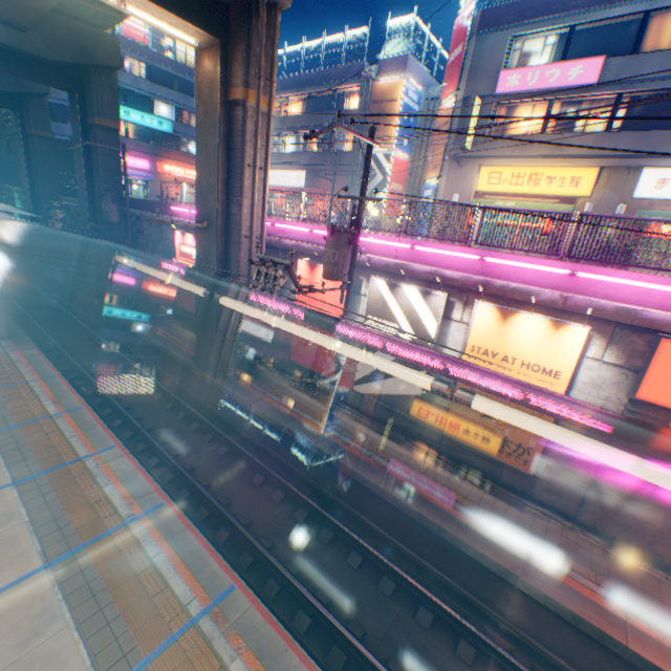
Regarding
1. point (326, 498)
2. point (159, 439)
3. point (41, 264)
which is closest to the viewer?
point (326, 498)

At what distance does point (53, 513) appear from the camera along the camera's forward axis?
25.9 ft

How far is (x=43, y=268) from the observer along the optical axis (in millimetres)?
30203

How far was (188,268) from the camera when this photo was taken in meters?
3.30

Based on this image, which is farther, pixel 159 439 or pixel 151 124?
pixel 151 124

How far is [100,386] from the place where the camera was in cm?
1484

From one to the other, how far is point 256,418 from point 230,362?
293 cm

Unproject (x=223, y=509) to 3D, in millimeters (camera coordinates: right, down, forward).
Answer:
(-3203, 4978, 9625)

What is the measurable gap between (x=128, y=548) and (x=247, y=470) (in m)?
4.63

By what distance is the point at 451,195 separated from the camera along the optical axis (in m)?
20.4

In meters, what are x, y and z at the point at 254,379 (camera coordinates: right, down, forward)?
(-3.73, 2.00, 15.42)

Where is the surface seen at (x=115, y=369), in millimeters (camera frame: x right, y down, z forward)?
(-11242, 1744, 17172)

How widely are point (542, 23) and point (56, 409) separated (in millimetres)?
26996

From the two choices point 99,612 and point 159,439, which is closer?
point 99,612

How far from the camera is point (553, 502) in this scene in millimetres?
9750

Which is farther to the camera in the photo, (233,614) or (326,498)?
(326,498)

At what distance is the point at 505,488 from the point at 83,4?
26.8m

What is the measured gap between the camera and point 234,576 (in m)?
7.07

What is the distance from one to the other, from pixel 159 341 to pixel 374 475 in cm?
1387

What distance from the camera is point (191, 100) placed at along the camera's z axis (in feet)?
129

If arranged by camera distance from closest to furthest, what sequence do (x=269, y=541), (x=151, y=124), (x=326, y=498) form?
(x=269, y=541)
(x=326, y=498)
(x=151, y=124)

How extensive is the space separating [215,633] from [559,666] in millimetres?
7418

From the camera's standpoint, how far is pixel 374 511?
33.5ft
